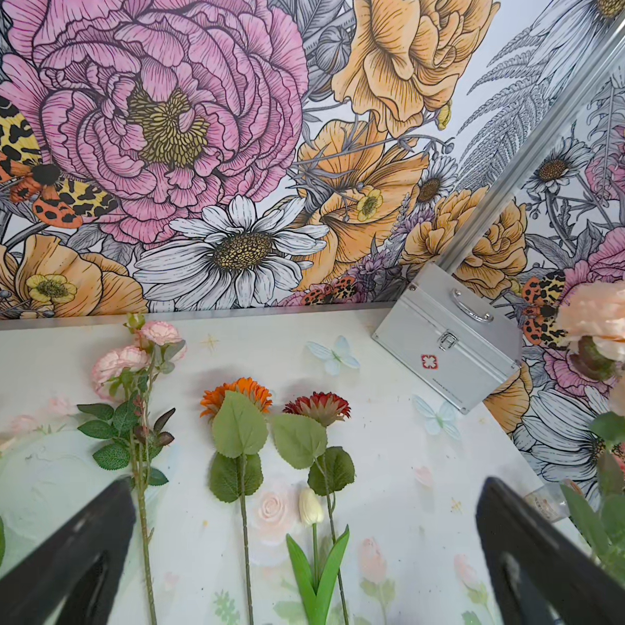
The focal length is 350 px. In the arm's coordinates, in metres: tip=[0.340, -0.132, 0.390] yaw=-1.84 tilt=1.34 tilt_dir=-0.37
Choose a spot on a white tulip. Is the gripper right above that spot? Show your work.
White tulip: at (309, 505)
Going straight down, the gripper lands: below the image
Offset right in the image ≈ 0.154 m
Offset up in the image ≈ 0.142 m
Image right, in the arm's axes = (cos(yaw), sin(yaw)) = (cos(-1.84), sin(-1.84)) = (-0.266, -0.964)
Image up, in the arm's axes = (-sin(yaw), cos(yaw)) = (0.964, -0.266)
Move = offset right × image right + offset up × image up = 0.154 × (-0.266, -0.964) + 0.142 × (0.964, -0.266) = (0.096, -0.186) m
Goal = tip + move = (0.340, -0.132) + (0.096, -0.186) = (0.436, -0.318) m
Length of the move = √(0.096² + (-0.186)²) = 0.209 m
Lined up (within 0.02 m)? 0.209 ≥ 0.02, so no
